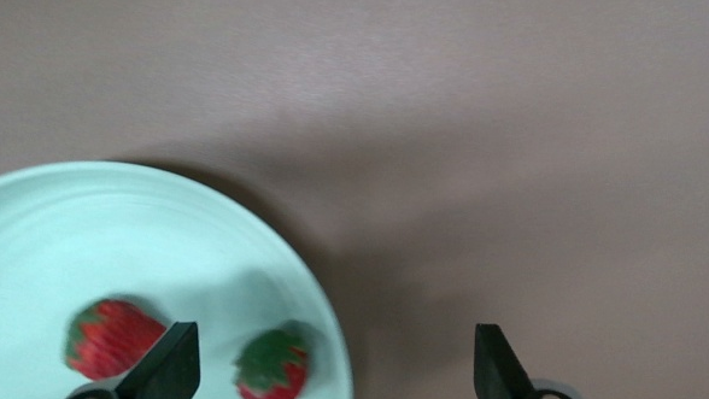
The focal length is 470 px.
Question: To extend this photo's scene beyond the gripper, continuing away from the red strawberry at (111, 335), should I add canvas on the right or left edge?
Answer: Right

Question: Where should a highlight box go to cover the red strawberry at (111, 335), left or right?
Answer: Left

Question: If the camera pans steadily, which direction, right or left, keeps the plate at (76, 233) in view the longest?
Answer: Left

